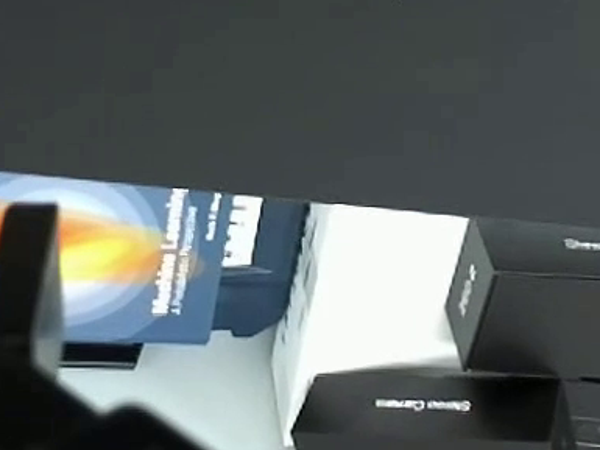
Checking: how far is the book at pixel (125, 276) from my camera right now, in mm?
963 millimetres.

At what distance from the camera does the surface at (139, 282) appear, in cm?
96.7 centimetres.

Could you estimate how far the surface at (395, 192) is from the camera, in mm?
641 millimetres.

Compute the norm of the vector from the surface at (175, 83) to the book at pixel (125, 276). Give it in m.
0.409 metres.

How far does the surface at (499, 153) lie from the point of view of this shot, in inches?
24.9 inches.

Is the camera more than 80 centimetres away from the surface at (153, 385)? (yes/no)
Yes.

